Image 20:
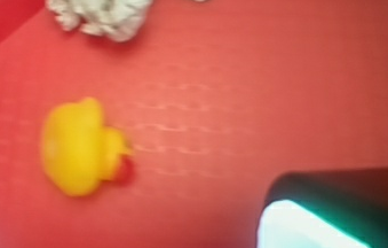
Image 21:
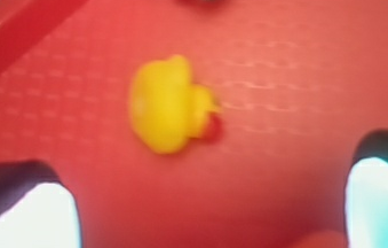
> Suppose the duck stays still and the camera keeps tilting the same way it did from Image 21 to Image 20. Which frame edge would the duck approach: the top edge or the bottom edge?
The bottom edge.
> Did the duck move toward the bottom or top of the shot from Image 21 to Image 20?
Bottom.
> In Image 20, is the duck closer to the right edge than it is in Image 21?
No.
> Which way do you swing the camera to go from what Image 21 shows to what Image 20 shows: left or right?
Right.
